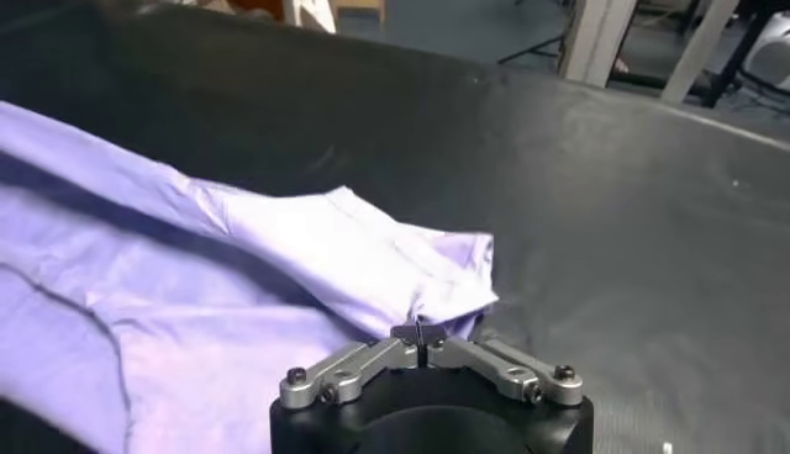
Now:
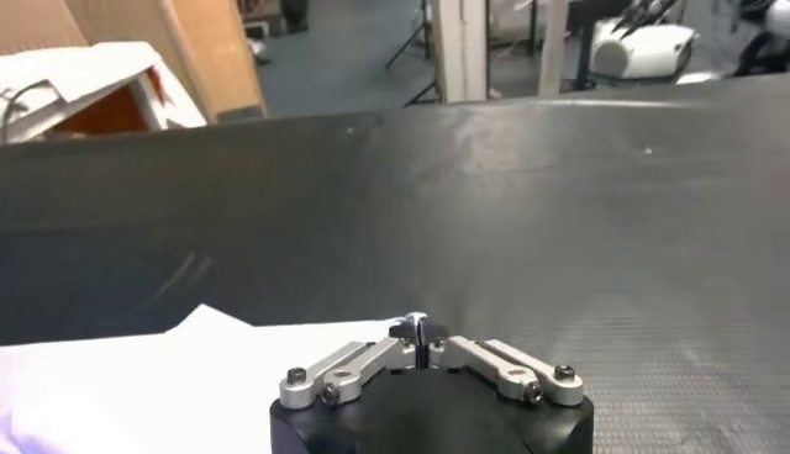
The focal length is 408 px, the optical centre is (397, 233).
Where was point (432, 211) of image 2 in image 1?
[525, 176]
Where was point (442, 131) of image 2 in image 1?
[556, 106]
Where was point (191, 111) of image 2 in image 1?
[324, 6]
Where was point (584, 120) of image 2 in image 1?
[692, 136]
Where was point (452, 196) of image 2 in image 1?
[545, 169]
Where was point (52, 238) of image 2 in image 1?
[223, 104]
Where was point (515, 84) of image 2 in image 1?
[649, 61]
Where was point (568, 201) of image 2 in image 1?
[643, 205]
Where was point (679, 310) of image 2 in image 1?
[694, 317]
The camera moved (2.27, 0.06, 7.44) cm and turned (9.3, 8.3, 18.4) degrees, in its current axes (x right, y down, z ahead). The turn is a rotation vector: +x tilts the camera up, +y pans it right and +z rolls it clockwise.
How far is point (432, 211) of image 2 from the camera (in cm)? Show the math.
Match in image 1: (525, 176)
Lens distortion: small
Corrected for the turn = (525, 176) rotated by (-9.3, -8.3, -18.4) degrees = (449, 216)
Shift in x = 449 - 432 = 17 px
Pixels from centre = 449 - 397 = 52 px
Depth = (focal length * move right - pixels from centre * move ahead) / shift = (408 * 2.27 - 52 * 7.44) / 17 = (926.16 - 386.88) / 17 = 539.28 / 17 = 31.7 cm
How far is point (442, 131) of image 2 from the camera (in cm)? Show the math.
Match in image 1: (556, 106)
Lens distortion: small
Corrected for the turn = (556, 106) rotated by (-9.3, -8.3, -18.4) degrees = (453, 147)
Shift in y = 147 - 131 = 16 px
Pixels from centre = 147 - 233 = -86 px
Depth = (focal length * move down - pixels from centre * move ahead) / shift = (408 * 0.06 - (-86) * 7.44) / 16 = (24.48 - (-639.84)) / 16 = 664.32 / 16 = 41.5 cm
